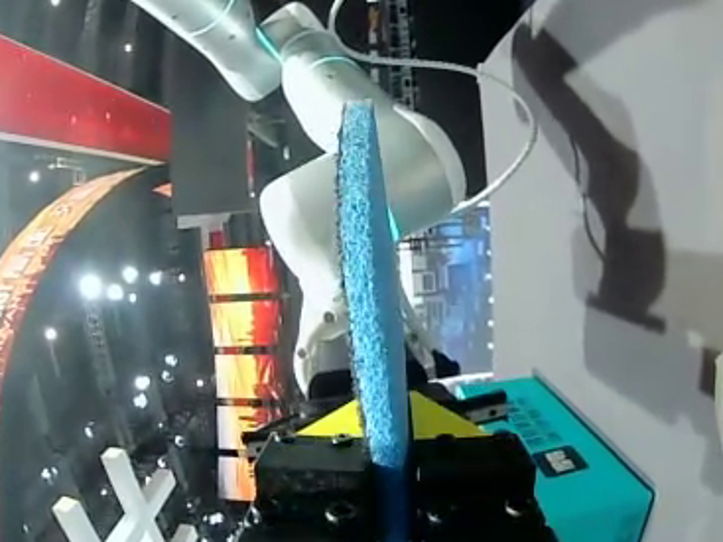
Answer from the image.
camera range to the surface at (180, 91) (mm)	2110
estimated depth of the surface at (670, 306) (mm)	306
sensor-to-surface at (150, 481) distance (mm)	4615
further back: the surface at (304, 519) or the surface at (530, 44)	surface at (530, 44)
